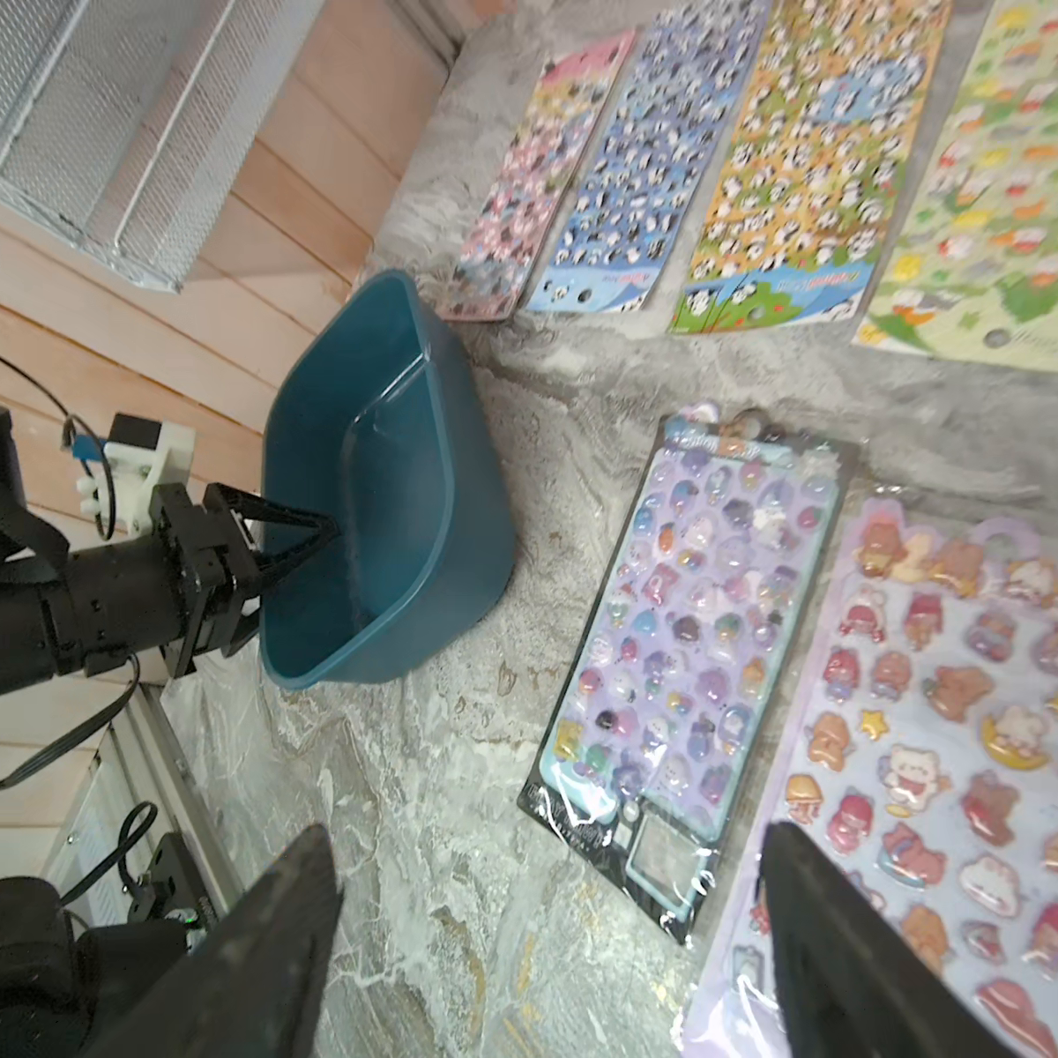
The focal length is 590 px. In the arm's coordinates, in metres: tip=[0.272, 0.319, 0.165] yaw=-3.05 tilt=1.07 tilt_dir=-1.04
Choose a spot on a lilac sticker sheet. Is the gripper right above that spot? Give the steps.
Lilac sticker sheet: at (972, 758)
Going straight down, the gripper lands at: (828, 845)
Offset right in the picture: about 0.048 m
Offset up in the picture: about 0.024 m
Picture right, in the arm's axes = (cos(yaw), sin(yaw)) = (cos(-3.05), sin(-3.05)) = (-0.996, -0.091)
Picture up, in the arm's axes = (-sin(yaw), cos(yaw)) = (0.091, -0.996)
Move = offset right * picture right + offset up * picture up = 0.048 * (-0.996, -0.091) + 0.024 * (0.091, -0.996) = (-0.046, -0.028) m
Target = tip + move = (0.272, 0.319) + (-0.046, -0.028) = (0.226, 0.291) m
Distance to move = sqrt((-0.046)^2 + (-0.028)^2) = 0.054 m
Lined up (within 0.02 m)? 0.054 >= 0.02, so no
